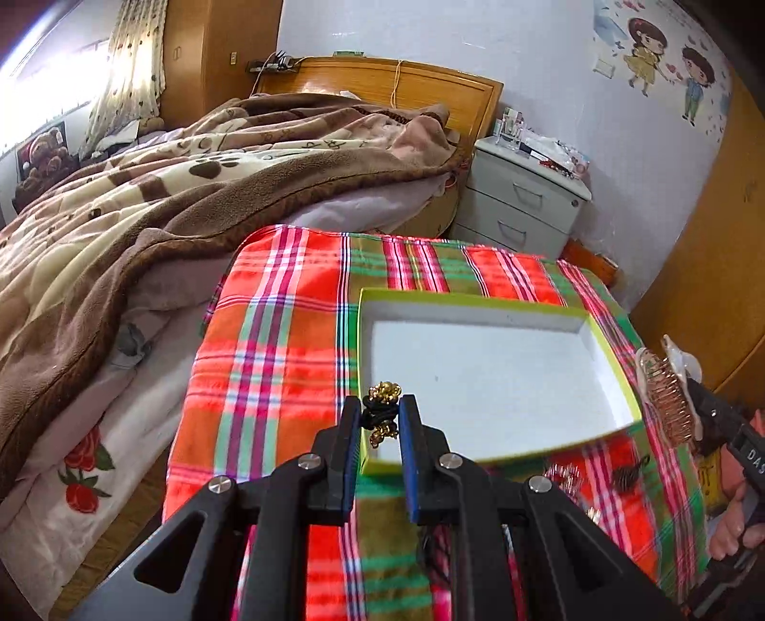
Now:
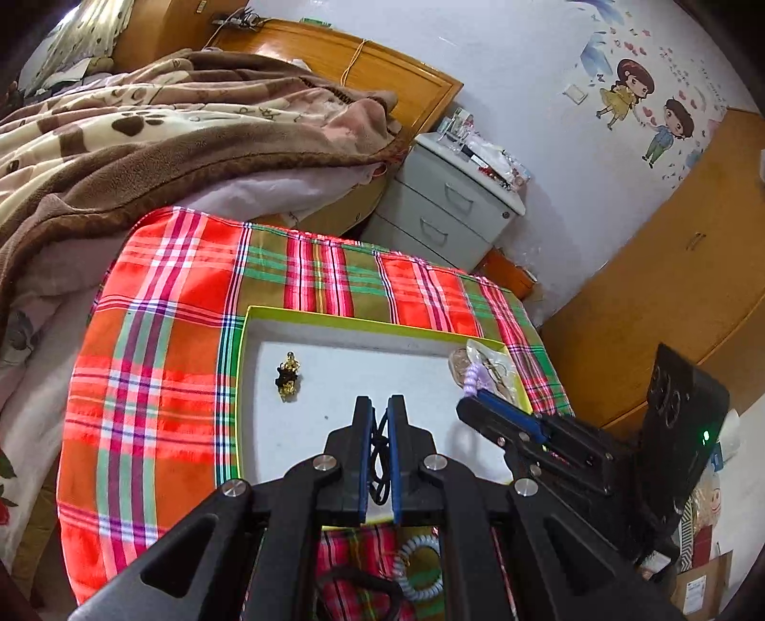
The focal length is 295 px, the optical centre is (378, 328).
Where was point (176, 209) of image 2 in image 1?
[278, 227]
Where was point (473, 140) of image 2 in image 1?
[528, 136]
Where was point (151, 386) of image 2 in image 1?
[276, 360]
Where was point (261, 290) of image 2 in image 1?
[367, 282]
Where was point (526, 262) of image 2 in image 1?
[604, 248]
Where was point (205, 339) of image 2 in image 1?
[323, 322]
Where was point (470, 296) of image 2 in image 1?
[552, 277]
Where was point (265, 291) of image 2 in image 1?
[370, 283]
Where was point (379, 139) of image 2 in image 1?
[443, 151]
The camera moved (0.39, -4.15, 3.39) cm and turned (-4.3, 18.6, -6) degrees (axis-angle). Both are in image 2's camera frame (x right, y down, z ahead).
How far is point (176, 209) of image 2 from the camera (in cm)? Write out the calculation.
Match in image 1: (278, 227)
Lens distortion: too large to triangulate
Estimated depth ≈ 23.1 cm
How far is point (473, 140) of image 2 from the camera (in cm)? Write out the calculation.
Match in image 1: (528, 136)
Lens distortion: too large to triangulate
Estimated depth ≈ 84.9 cm
